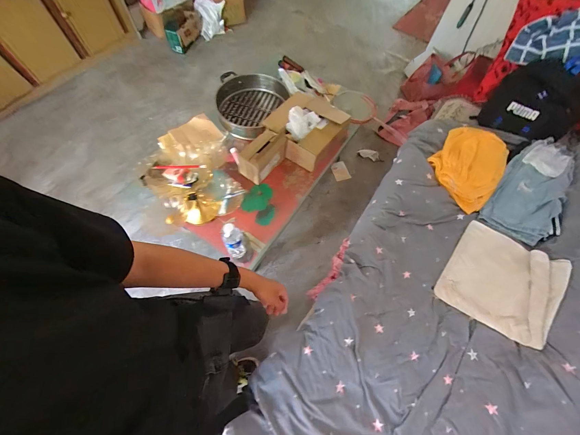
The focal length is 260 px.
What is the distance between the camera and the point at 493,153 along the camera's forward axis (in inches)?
42.85

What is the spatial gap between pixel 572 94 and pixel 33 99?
2703 mm

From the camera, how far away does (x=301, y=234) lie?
60.13 inches

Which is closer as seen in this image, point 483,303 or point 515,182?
point 483,303

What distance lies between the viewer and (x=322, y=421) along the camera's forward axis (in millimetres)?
761

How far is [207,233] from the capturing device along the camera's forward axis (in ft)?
4.081

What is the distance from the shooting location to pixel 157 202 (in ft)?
2.893

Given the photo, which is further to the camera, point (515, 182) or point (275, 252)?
point (275, 252)

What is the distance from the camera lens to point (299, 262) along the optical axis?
4.938 ft

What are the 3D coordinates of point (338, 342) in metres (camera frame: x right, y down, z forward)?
(0.153, 0.391, 0.816)

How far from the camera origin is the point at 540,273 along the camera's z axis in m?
0.888

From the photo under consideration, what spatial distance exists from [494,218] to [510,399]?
616 millimetres

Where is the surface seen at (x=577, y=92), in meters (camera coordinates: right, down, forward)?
(1.186, -0.517, 1.073)

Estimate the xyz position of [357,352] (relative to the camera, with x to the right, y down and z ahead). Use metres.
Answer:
(0.209, 0.421, 0.809)

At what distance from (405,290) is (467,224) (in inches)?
15.37

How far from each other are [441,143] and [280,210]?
84.3 cm

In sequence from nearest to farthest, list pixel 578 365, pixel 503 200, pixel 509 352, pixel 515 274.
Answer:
pixel 578 365
pixel 509 352
pixel 515 274
pixel 503 200

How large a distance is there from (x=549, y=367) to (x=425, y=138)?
915 millimetres

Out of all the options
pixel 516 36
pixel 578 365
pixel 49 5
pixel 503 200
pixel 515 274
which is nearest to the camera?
pixel 578 365

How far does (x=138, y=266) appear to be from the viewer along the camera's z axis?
0.385 meters

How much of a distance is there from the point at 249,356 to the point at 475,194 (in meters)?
1.201

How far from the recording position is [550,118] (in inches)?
45.11
